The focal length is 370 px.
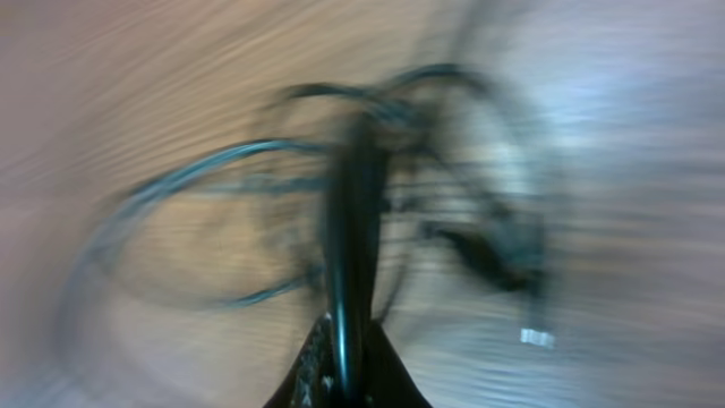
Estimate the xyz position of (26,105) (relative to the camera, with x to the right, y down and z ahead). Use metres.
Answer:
(-0.378, -0.110, 0.413)

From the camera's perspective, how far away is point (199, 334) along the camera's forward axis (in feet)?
0.86

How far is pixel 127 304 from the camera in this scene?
0.31m

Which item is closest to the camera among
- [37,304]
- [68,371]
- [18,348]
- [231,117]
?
[231,117]

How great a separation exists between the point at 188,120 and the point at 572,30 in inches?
9.47

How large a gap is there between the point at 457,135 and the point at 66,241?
1.317ft

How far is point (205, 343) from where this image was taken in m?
0.26

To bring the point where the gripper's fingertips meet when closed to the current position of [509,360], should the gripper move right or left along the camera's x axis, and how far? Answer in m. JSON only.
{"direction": "right", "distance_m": 0.064}

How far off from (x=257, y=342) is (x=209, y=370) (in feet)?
0.19

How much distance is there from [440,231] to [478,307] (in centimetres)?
3.7

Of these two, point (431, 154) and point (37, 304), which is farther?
point (37, 304)

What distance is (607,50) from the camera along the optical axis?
0.14m

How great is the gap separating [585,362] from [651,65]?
11.3 cm

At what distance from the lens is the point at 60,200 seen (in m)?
0.37

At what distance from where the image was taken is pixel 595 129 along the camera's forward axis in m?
0.14

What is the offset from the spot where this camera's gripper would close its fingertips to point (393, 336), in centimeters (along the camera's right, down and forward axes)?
(1.7, 3.2, 8.8)

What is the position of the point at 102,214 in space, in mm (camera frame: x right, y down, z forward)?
(-232, 11, 330)

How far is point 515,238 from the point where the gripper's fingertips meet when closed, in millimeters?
91

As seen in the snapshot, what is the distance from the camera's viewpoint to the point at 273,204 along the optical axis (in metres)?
0.22

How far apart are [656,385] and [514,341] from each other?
0.157ft

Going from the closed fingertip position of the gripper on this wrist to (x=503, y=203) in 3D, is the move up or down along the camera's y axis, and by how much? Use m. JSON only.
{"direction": "up", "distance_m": 0.034}

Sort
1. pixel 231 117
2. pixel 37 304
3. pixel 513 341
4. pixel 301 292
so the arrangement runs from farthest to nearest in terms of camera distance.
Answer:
pixel 37 304 → pixel 231 117 → pixel 301 292 → pixel 513 341

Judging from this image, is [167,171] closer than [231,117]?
No

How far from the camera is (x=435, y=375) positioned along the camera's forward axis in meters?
0.17

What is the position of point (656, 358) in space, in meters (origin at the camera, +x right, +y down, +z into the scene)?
(0.107, 0.056, 0.130)

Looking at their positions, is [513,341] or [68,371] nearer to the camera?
[513,341]

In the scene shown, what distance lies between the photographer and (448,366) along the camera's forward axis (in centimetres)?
17.0
